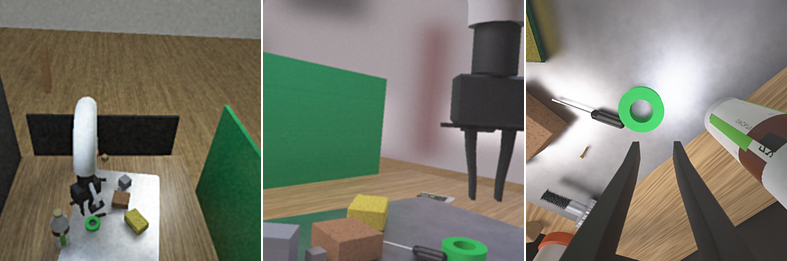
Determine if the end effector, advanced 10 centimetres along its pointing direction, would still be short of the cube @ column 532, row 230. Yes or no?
no
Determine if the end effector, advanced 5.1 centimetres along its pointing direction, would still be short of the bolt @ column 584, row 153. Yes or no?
yes
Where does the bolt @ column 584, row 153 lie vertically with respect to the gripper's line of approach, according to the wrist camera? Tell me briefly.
A correction of 6.1 centimetres down.
